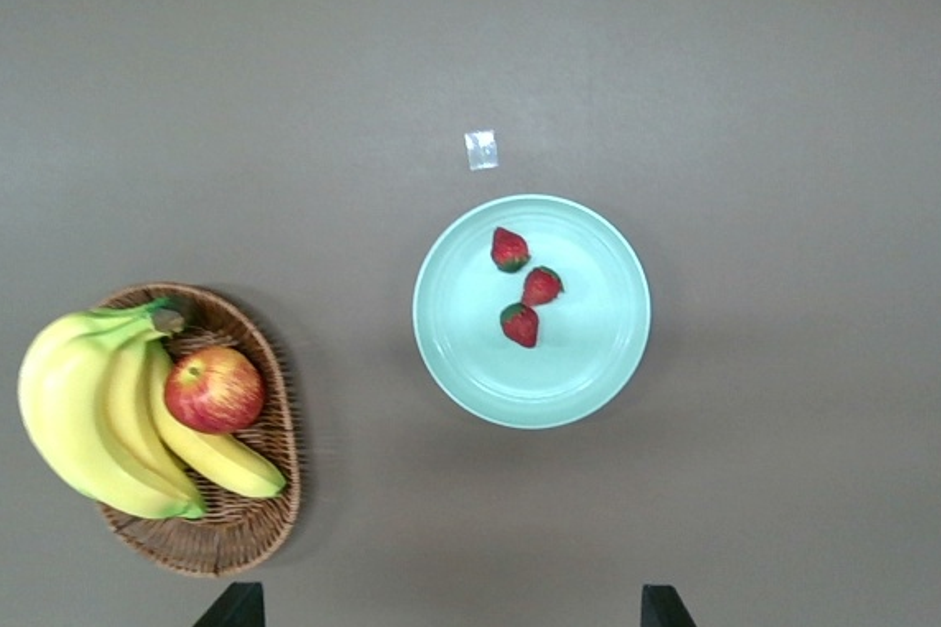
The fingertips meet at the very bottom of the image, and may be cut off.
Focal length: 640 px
**Shift the hand to face the strawberry at 510,252: how much over and up or down?**
The sideways and vertical offset from the gripper's axis to the strawberry at 510,252 is 0.022 metres right and 0.116 metres up.

**Report the distance the strawberry at 510,252 lies ahead of the fingertips along the gripper's heading.**
The remaining forward travel before the fingers are even with the strawberry at 510,252 is 0.369 metres.

**in my own camera frame should I move up or down so I'm pointing straight at the plate at 594,329**
To line up on the plate at 594,329, the camera view shows the gripper should go up.

**Do I correct left or right to get aligned with the plate at 594,329?**
With the gripper as reference, the plate at 594,329 sits to the right.

**Along the approach direction, how far is the plate at 594,329 past the fingertips?**
The plate at 594,329 lies ahead of the gripper tips, along the gripper axis, by 0.391 metres.

